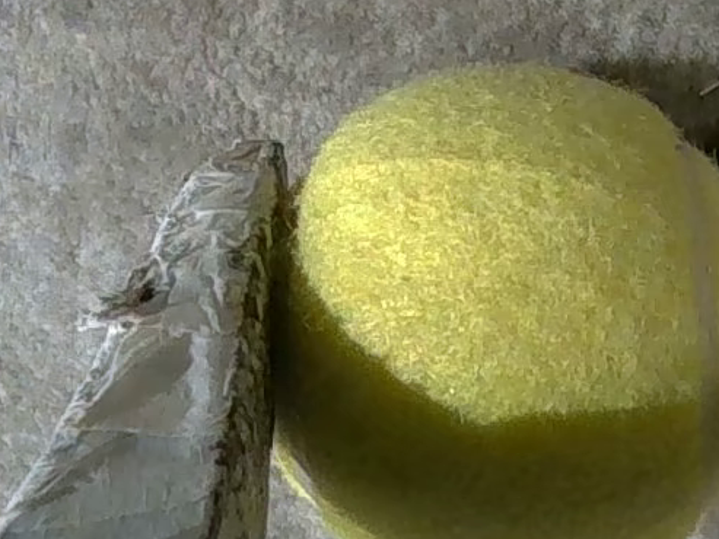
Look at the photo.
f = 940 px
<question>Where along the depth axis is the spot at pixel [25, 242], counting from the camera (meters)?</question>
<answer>0.217 m</answer>
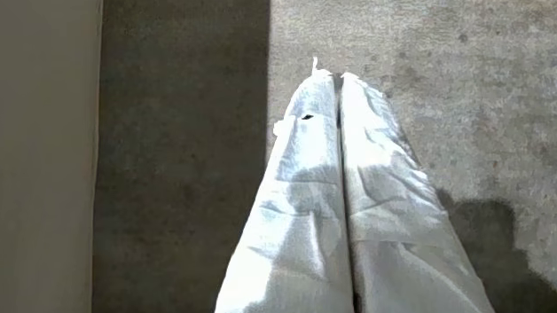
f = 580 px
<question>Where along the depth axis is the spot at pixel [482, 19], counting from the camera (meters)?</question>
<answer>0.590 m</answer>
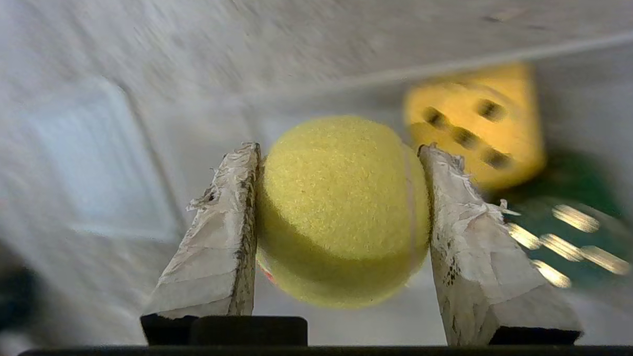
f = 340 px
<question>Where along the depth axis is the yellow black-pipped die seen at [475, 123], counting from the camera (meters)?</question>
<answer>0.147 m</answer>
